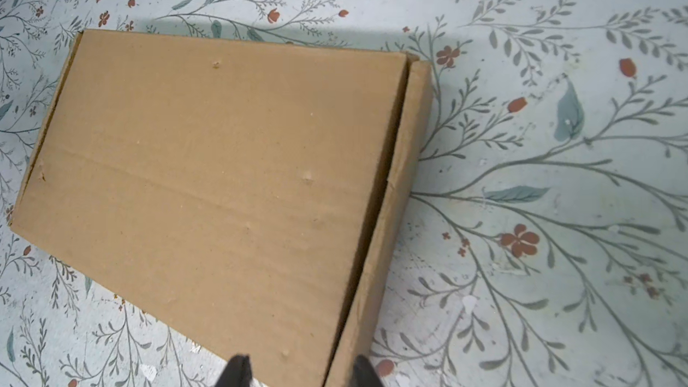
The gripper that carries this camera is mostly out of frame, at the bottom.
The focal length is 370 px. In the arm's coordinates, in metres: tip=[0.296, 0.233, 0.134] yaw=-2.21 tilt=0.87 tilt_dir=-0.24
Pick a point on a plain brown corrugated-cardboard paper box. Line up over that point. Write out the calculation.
Plain brown corrugated-cardboard paper box: at (217, 182)
Going straight down, the gripper lands at: (378, 335)
Gap right in the picture ~ -0.080 m
Gap up in the picture ~ 0.075 m
Picture right, in the arm's axes = (cos(yaw), sin(yaw)) = (cos(-2.21), sin(-2.21)) = (-0.597, -0.803)
Picture up, in the arm's axes = (-sin(yaw), cos(yaw)) = (0.803, -0.597)
Move = gap right * picture right + gap up * picture up = -0.080 * (-0.597, -0.803) + 0.075 * (0.803, -0.597) = (0.108, 0.019) m
Target = tip + move = (0.296, 0.233) + (0.108, 0.019) = (0.404, 0.252) m
Length of the move = sqrt(0.108**2 + 0.019**2) = 0.110 m
Already lined up (within 0.02 m)? 0.110 >= 0.02, so no
